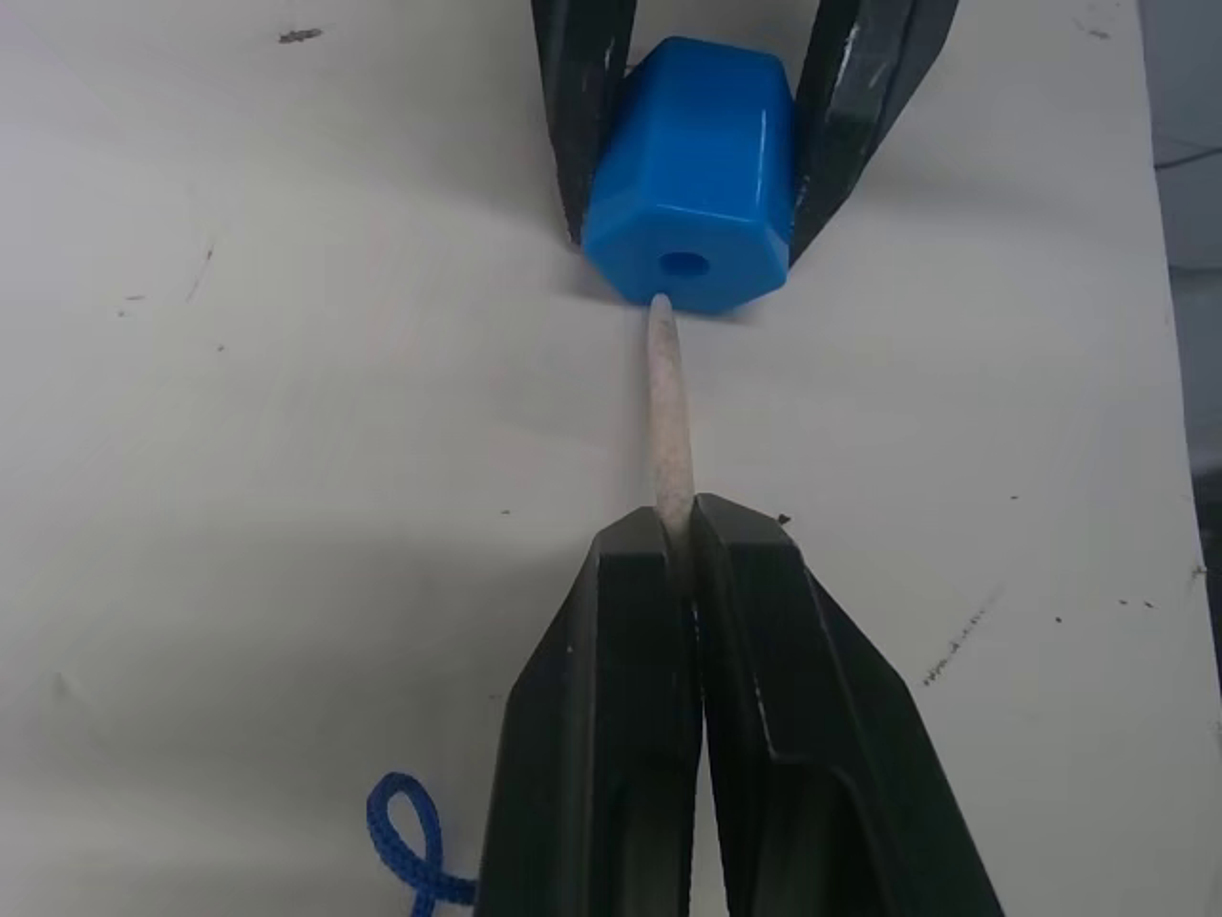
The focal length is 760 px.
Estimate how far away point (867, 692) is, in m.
0.064
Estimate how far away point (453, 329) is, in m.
0.120
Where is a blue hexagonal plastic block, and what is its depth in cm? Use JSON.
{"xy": [690, 218], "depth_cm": 10.1}
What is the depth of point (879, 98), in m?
0.102
